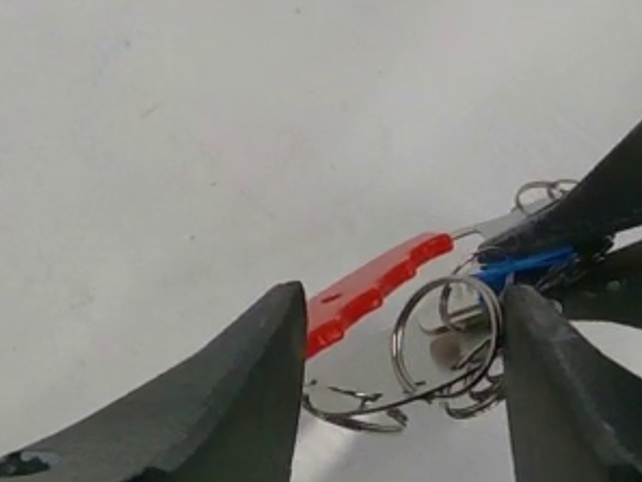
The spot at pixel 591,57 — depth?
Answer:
15.3 in
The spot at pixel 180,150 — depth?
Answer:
13.8 in
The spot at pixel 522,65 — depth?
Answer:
15.1 in
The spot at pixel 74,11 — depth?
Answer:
14.8 in
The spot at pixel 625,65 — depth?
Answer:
15.3 in
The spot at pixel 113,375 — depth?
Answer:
12.1 in
